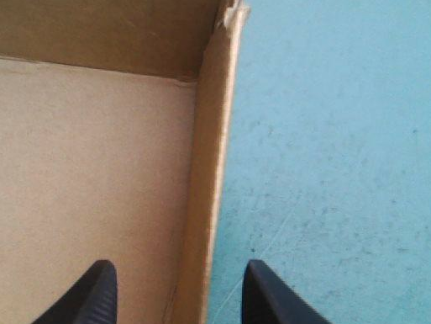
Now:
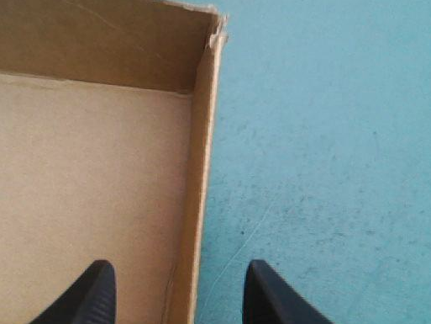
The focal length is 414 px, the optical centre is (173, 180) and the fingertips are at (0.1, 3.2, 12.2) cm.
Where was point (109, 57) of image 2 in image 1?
[91, 35]
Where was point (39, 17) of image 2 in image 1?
out of view
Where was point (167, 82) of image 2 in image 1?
[166, 67]
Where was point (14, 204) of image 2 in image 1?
out of view
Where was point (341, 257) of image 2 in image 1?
[367, 278]
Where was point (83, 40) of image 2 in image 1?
[56, 13]
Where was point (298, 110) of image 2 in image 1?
[324, 102]
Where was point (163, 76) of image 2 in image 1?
[161, 59]
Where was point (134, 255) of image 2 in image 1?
[126, 276]
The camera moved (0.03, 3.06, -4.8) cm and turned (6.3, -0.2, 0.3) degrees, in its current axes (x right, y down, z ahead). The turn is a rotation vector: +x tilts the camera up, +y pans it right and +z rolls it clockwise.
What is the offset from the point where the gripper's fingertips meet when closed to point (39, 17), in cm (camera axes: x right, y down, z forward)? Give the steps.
In image 1: out of view, so can't triangulate
Estimated depth ≈ 21.5 cm
Right of the camera = (x - centre x) × depth / focal length = (39 - 173) × 21.5 / 414 = -7.0 cm
Down from the camera = (y - centre y) × depth / focal length = (17 - 180) × 21.5 / 414 = -8.5 cm
Offset = (right, down, depth) - fingertips = (-7.0, -8.5, 21.5) - (0.1, 3.2, 12.2) = (-7.1, -11.7, 9.3) cm
If I closed now, would that point be between the fingertips? no
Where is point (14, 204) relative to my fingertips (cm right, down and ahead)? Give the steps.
In image 1: out of view, so can't triangulate
Estimated depth ≈ 28.2 cm
Right of the camera = (x - centre x) × depth / focal length = (14 - 173) × 28.2 / 414 = -10.8 cm
Down from the camera = (y - centre y) × depth / focal length = (204 - 180) × 28.2 / 414 = 1.6 cm
Offset = (right, down, depth) - fingertips = (-10.8, 1.6, 28.2) - (0.1, 3.2, 12.2) = (-10.9, -1.6, 16.0) cm
If I closed now, would that point be between the fingertips? no
